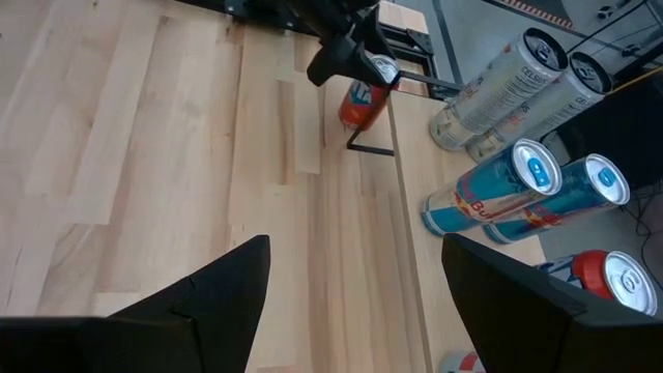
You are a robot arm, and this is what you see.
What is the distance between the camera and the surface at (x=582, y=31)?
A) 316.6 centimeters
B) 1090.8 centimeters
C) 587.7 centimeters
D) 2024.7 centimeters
A)
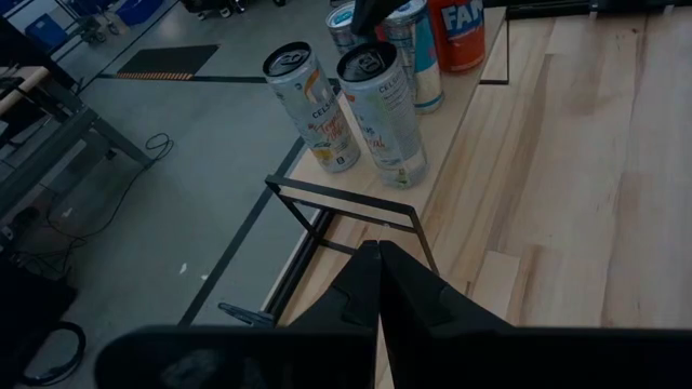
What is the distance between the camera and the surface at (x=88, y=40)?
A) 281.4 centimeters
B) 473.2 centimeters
B)
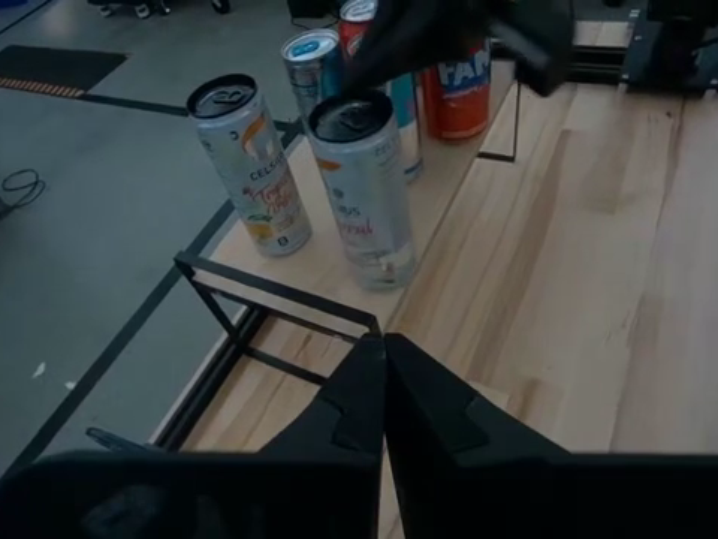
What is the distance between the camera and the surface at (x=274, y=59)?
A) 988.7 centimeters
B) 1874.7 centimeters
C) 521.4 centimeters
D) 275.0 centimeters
D)
